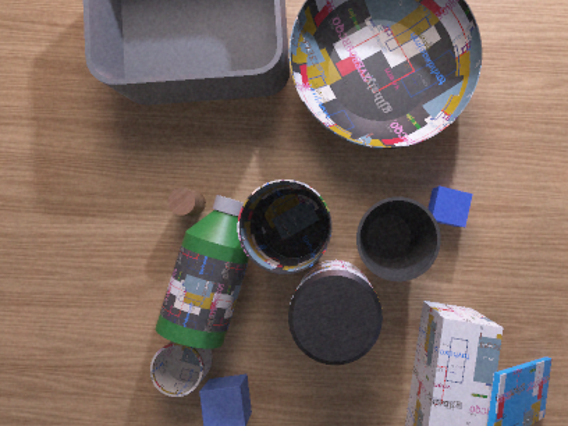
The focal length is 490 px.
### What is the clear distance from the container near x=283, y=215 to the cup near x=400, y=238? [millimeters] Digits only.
21

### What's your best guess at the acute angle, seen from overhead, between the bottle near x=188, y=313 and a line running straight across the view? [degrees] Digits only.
73

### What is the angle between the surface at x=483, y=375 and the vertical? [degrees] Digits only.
90

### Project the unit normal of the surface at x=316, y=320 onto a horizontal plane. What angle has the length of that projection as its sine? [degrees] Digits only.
0

